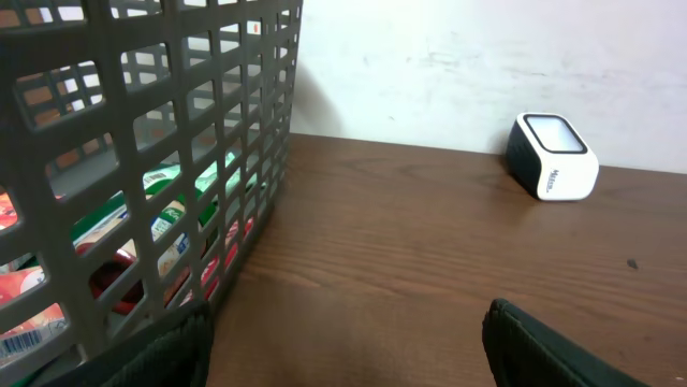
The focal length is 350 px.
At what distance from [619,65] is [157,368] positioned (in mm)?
683

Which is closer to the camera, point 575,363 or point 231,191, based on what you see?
point 575,363

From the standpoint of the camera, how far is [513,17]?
50.6cm

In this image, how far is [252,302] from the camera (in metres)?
0.300

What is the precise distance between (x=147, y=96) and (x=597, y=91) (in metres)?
0.642

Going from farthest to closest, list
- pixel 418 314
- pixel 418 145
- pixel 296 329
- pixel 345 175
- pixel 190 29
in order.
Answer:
pixel 418 145 → pixel 345 175 → pixel 418 314 → pixel 296 329 → pixel 190 29

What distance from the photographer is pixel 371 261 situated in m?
0.355

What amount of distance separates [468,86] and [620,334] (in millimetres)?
396

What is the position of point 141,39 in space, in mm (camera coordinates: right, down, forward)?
(-71, -53, 119)

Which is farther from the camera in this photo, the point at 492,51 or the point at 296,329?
the point at 492,51

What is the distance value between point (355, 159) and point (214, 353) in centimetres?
36.0

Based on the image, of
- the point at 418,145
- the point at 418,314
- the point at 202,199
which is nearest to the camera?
the point at 202,199

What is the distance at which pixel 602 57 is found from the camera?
1.710 ft

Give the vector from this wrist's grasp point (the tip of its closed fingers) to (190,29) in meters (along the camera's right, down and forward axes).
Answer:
(-0.065, -0.104, 0.052)

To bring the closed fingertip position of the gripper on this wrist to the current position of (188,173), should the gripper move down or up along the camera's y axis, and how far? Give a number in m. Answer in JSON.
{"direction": "up", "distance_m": 0.044}

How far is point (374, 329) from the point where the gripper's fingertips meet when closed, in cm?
20.9

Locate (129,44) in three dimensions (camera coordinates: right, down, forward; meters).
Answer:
(-0.072, -0.049, 0.115)

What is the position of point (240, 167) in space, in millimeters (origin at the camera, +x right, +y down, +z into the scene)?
(-80, -20, 266)

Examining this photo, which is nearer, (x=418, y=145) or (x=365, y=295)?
(x=365, y=295)

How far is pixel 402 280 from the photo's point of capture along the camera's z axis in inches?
13.23

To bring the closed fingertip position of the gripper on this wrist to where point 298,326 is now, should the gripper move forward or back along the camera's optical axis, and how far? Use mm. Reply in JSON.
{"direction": "forward", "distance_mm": 188}

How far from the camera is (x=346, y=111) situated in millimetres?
601

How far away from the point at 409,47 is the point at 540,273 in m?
0.373

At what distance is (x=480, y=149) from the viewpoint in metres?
0.614

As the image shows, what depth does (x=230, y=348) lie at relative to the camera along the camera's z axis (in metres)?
0.262

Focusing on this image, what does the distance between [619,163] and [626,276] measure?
333mm

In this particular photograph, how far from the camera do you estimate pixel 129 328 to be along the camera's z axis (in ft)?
0.501
